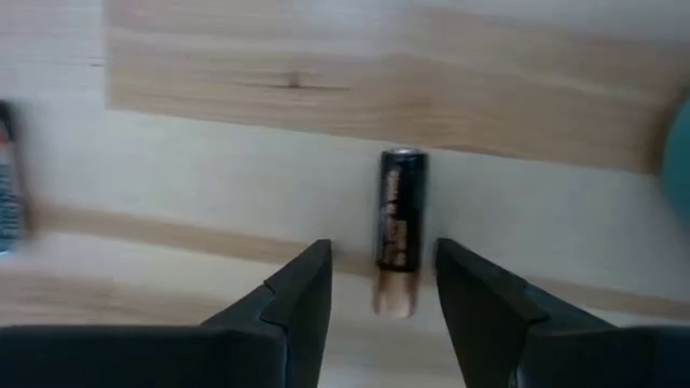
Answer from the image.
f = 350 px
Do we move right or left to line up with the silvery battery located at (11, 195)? left
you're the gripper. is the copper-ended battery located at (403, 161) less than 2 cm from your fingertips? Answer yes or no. No
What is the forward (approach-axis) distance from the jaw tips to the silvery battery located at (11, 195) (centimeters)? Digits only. 0.9
